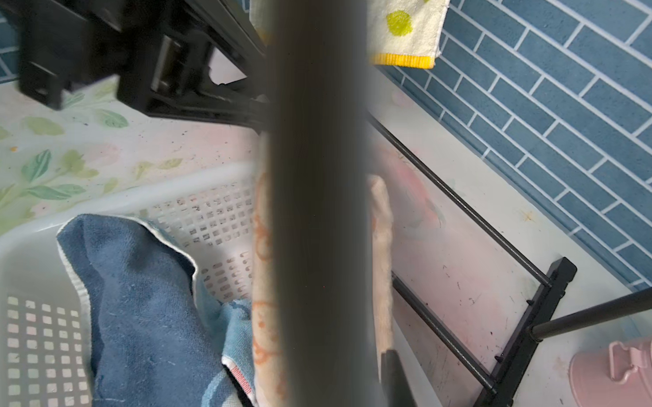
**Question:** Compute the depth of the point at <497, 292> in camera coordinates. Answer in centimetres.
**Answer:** 41.1 centimetres.

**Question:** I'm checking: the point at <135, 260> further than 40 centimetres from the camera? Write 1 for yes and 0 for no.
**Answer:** 0

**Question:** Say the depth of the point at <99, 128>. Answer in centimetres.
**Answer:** 47.8 centimetres.

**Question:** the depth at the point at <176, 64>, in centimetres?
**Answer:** 15.4 centimetres.

